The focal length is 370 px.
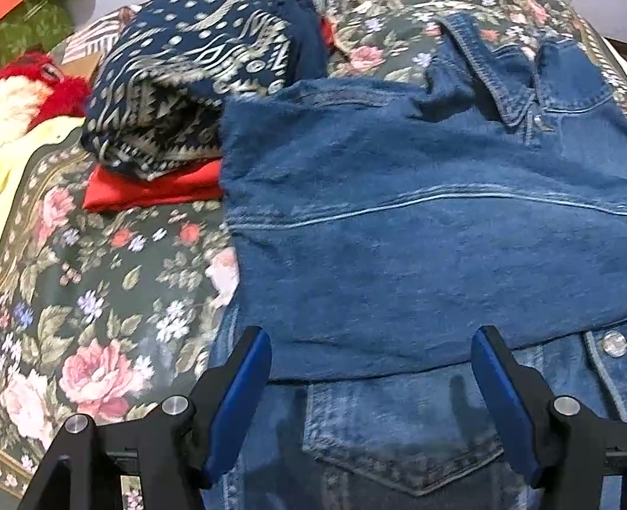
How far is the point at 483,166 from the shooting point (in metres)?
0.232

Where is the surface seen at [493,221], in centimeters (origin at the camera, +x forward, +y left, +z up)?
(19.4, -10.4, 1.9)

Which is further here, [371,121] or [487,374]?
[371,121]

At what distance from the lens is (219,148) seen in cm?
27.4

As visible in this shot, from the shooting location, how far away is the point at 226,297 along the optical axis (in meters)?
0.249

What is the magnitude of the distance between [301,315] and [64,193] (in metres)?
0.251

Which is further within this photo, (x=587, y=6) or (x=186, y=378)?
(x=587, y=6)

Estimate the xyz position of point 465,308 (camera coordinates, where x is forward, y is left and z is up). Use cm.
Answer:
(16.9, -7.5, -2.7)

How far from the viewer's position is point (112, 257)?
0.258 metres

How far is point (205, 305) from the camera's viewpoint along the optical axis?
0.244m

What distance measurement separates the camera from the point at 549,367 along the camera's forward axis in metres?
0.138

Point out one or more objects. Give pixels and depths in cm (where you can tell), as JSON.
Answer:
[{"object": "floral bedspread", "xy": [71, 284], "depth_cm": 23.9}, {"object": "folded navy patterned cloth", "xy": [191, 81], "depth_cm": 22.4}, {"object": "blue denim jacket", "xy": [460, 223], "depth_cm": 19.6}, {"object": "red plush toy", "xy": [0, 118]}]

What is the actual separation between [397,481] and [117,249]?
25.1 centimetres

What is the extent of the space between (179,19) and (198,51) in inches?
2.97

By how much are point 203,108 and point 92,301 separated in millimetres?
165

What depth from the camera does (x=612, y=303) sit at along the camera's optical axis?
150mm

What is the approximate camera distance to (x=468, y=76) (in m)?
0.243

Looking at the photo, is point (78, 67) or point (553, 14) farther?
point (78, 67)
